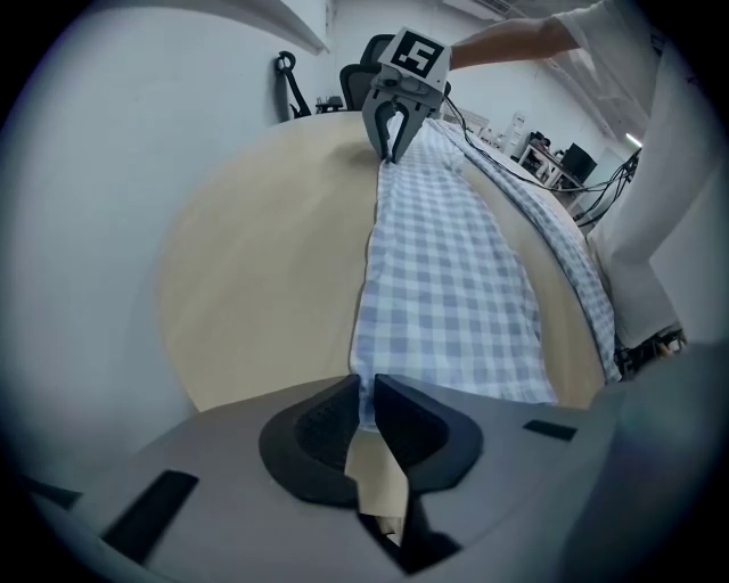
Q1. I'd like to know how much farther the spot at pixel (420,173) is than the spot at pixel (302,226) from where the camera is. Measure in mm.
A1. 77 millimeters.

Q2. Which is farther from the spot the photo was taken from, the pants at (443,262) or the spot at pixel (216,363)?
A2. The pants at (443,262).

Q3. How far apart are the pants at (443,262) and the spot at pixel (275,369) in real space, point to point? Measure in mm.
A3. 177 millimeters.

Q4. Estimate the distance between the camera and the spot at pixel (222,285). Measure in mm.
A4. 137 millimeters.

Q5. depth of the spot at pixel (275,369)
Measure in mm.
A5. 110 millimeters.

